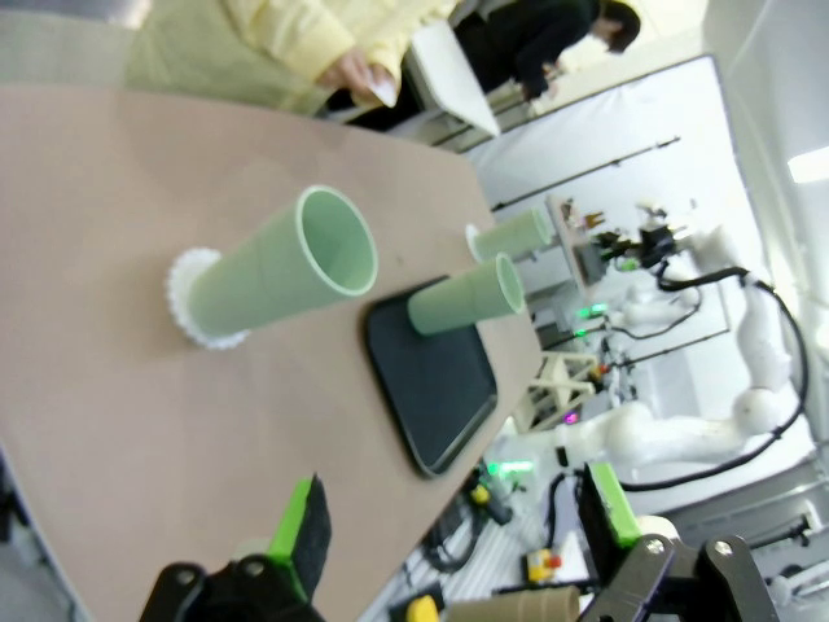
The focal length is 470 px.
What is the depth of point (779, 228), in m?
3.095
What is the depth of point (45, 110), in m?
0.294
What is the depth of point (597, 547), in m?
0.101
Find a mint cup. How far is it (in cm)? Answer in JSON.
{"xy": [301, 258], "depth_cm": 31.0}
